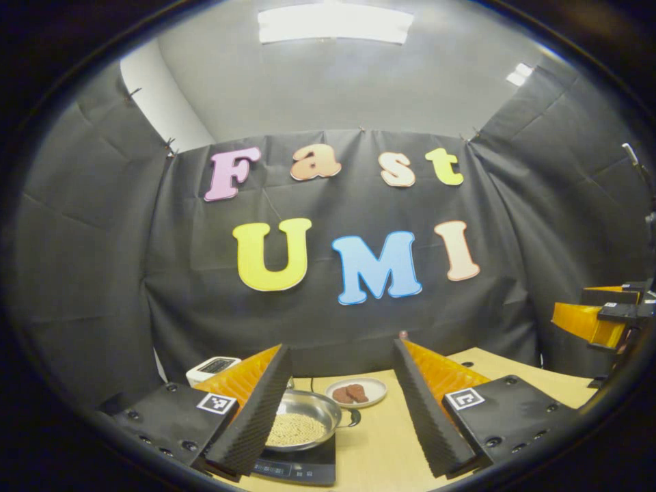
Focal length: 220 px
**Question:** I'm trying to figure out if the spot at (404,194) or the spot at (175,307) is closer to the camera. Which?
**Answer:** the spot at (175,307)

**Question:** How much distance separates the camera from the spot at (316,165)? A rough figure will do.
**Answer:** 113 cm

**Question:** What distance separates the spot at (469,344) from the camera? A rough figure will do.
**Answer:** 84 cm

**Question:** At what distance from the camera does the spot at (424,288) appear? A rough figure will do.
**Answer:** 94 cm

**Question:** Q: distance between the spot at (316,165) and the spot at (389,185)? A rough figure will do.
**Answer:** 42 cm

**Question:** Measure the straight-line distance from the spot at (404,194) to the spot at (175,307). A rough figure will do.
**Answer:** 137 cm

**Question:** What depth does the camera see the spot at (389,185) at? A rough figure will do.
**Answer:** 110 cm

